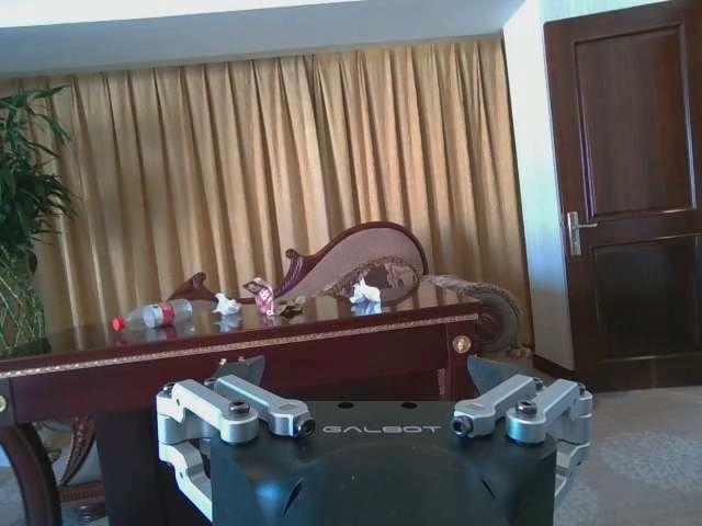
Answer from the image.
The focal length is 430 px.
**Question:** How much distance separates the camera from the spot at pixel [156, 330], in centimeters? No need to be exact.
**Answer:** The spot at pixel [156, 330] sits about 110 cm away.

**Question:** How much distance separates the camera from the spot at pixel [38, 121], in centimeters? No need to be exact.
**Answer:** The spot at pixel [38, 121] sits about 293 cm away.

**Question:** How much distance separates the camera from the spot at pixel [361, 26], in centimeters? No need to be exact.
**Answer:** The spot at pixel [361, 26] sits about 260 cm away.

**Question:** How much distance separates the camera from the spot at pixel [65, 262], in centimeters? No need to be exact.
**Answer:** The spot at pixel [65, 262] sits about 300 cm away.

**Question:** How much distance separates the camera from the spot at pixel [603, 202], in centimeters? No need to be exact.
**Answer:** The spot at pixel [603, 202] sits about 226 cm away.

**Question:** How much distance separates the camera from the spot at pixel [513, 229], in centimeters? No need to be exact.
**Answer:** The spot at pixel [513, 229] sits about 323 cm away.

